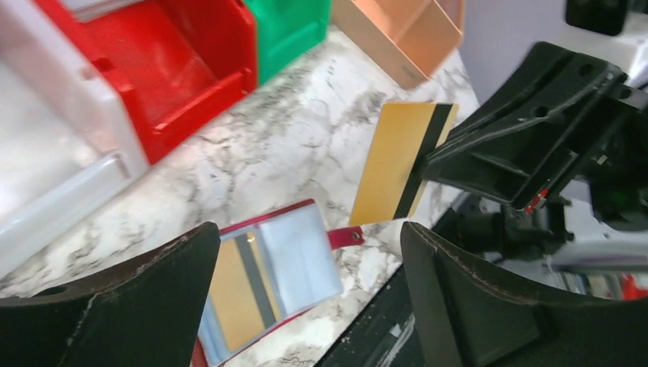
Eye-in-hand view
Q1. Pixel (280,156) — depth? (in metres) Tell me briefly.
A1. Pixel (280,156) appears at a camera distance of 0.343 meters.

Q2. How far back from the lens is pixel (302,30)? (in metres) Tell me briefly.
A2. Pixel (302,30) sits 0.328 meters from the camera.

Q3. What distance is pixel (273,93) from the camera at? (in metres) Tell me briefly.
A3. Pixel (273,93) lies at roughly 0.351 meters from the camera.

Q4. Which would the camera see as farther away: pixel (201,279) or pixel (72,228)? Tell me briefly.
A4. Ranking pixel (201,279) and pixel (72,228) by depth, the farther comes out as pixel (72,228).

